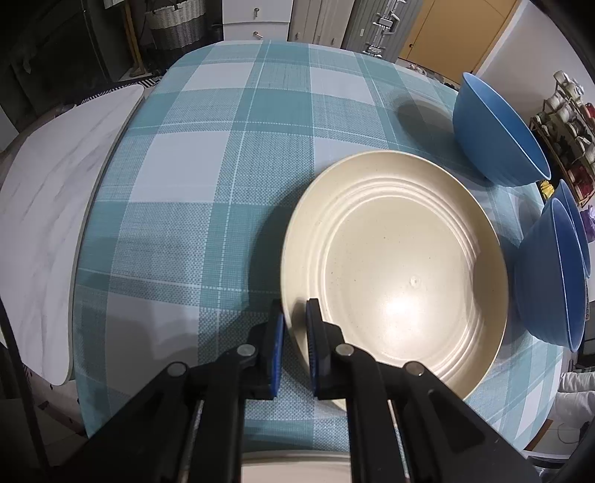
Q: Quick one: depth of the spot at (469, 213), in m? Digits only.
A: 0.160
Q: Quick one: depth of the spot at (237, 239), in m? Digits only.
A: 0.145
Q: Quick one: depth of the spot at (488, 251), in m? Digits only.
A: 0.151
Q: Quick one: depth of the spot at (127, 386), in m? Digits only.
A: 0.100
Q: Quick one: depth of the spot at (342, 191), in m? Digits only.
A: 0.148
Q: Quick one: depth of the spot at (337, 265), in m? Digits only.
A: 0.141
